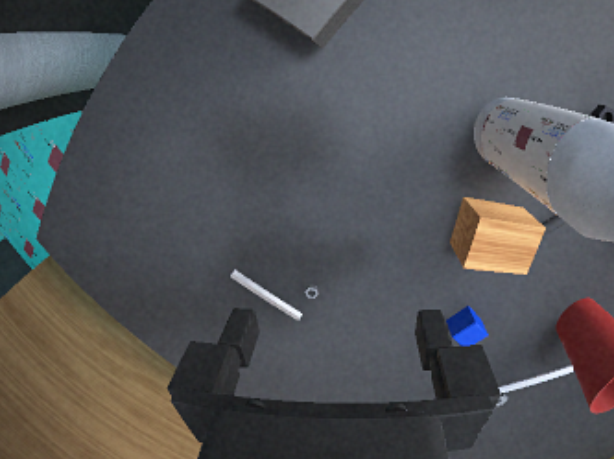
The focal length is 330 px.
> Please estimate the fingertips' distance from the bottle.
about 112 mm
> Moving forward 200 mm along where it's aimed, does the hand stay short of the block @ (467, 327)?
no
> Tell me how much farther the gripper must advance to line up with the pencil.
about 122 mm
